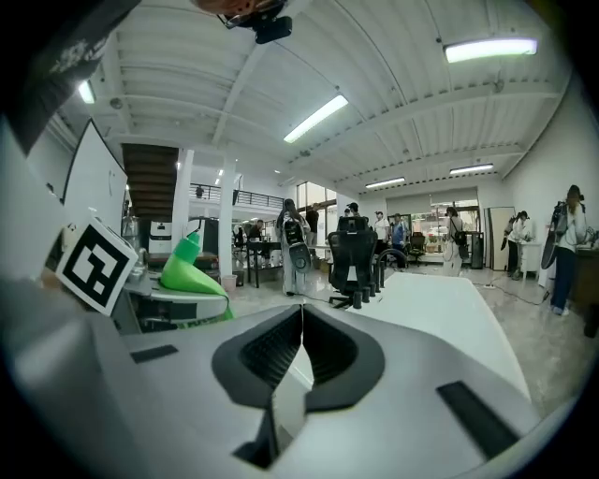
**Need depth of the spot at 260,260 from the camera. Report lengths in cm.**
Its depth is about 293.3 cm.

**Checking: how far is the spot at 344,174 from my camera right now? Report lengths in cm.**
The camera is 407.5 cm from the spot at 344,174.

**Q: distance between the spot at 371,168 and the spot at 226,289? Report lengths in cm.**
approx 460.2 cm

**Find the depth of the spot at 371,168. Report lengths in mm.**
Depth: 3576 mm.

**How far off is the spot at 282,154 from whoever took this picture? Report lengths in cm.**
312.1 cm or so.

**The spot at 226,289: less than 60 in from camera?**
no

